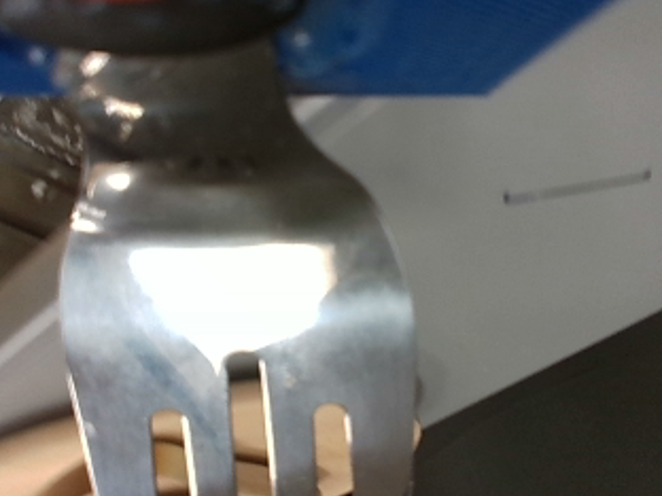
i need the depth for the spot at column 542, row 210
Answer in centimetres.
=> About 20 cm.
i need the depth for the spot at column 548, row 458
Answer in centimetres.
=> About 41 cm.
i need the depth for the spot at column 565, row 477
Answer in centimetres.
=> About 40 cm.
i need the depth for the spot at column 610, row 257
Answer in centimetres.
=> About 22 cm.
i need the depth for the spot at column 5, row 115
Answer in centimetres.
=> About 32 cm.
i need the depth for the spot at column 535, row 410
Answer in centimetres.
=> About 43 cm.
